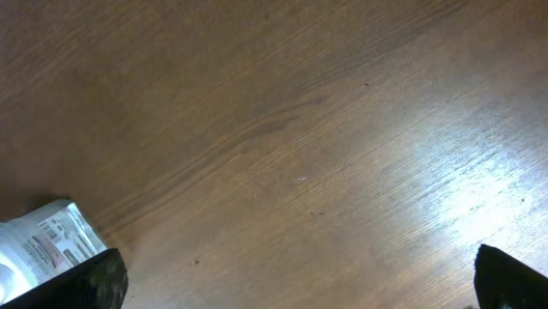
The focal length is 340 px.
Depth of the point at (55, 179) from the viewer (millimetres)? 367 mm
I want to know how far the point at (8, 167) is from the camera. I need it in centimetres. 36.4 cm
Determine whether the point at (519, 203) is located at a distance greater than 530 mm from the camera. No
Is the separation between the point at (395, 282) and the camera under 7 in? No
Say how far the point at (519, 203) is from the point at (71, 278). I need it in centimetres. 43.4 cm
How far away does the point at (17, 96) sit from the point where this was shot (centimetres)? 34.7 cm
